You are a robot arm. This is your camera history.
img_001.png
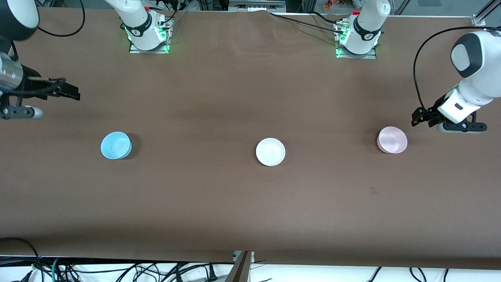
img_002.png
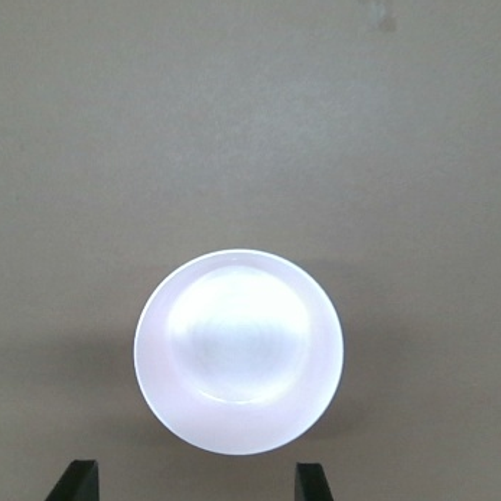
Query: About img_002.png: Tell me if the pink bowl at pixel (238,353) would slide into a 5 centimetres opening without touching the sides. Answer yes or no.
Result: No
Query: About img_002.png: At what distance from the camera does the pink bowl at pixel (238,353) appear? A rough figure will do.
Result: ~36 centimetres
